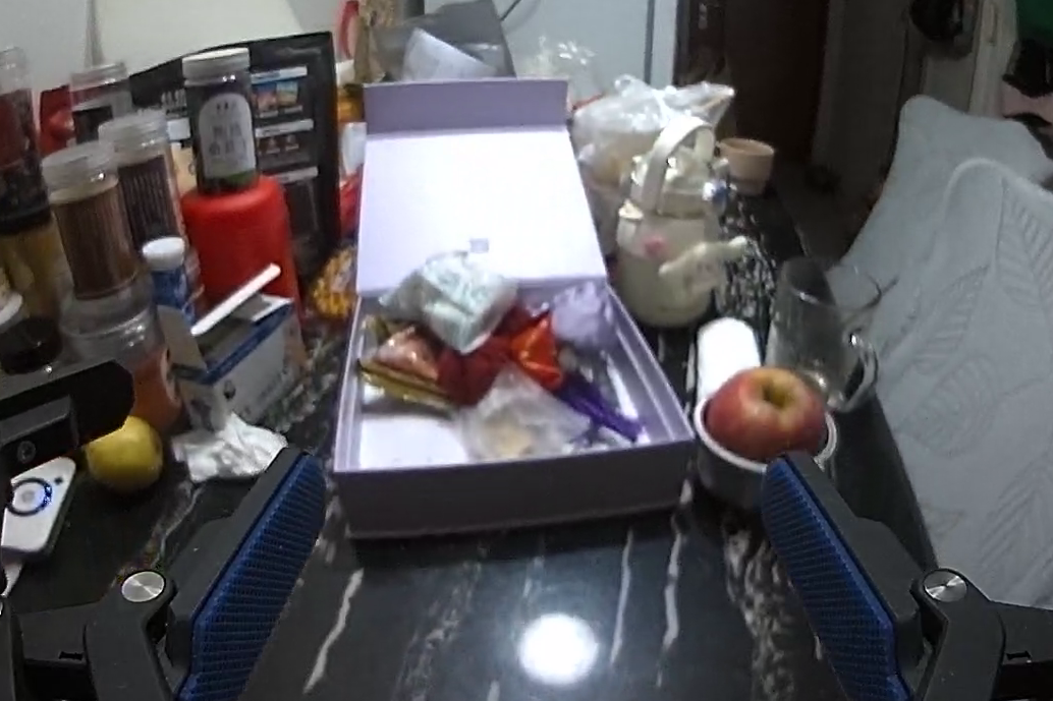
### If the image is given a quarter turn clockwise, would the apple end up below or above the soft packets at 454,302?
Below.

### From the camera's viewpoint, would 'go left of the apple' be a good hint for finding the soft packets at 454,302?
Yes.

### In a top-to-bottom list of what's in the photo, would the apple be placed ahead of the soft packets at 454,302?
No.

